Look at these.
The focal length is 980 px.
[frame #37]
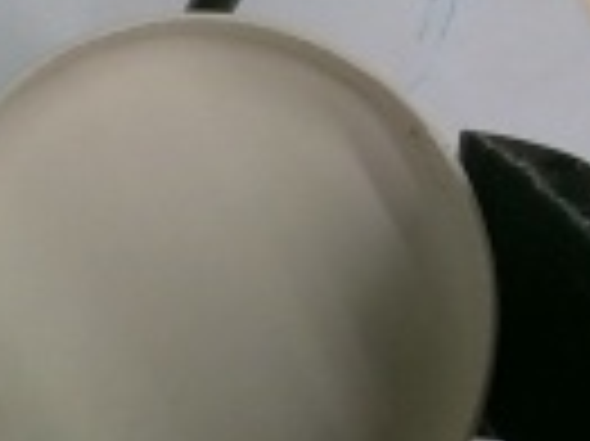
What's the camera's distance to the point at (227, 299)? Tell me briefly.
Roughly 3.7 inches from the viewpoint.
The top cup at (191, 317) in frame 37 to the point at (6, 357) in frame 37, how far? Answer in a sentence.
That's roughly 0.7 inches.
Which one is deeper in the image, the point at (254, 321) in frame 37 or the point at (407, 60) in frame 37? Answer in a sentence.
The point at (407, 60) in frame 37 is deeper.
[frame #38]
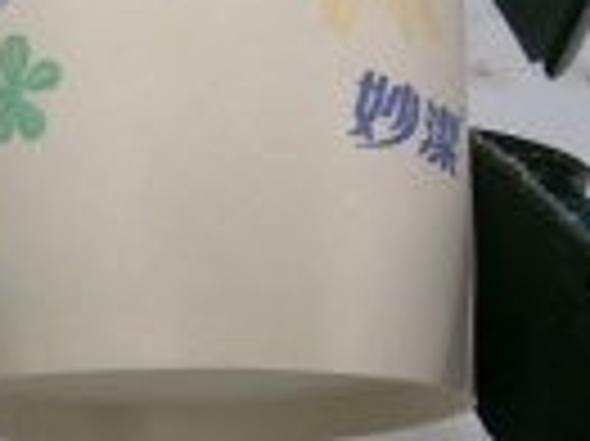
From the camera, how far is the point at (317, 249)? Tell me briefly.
Estimated at 2.9 inches.
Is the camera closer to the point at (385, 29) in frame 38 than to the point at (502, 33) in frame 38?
yes
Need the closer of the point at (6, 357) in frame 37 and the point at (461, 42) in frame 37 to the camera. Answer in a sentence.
The nearer one is the point at (6, 357) in frame 37.
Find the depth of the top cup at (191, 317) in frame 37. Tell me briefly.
Somewhere near 3.7 inches.
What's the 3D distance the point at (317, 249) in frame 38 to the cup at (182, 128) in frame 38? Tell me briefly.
Close to 0.5 inches.
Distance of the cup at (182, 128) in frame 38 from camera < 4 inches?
yes
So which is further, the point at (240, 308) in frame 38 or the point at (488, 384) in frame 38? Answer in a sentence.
The farther one is the point at (488, 384) in frame 38.
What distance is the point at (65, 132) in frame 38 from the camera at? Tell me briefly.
Around 2.8 inches.
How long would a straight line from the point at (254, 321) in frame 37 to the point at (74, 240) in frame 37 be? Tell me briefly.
Best guess: 0.7 inches.
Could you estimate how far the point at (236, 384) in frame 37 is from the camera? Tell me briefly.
Close to 3.7 inches.
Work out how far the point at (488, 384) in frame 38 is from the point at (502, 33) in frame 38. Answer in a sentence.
I get 13.2 inches.
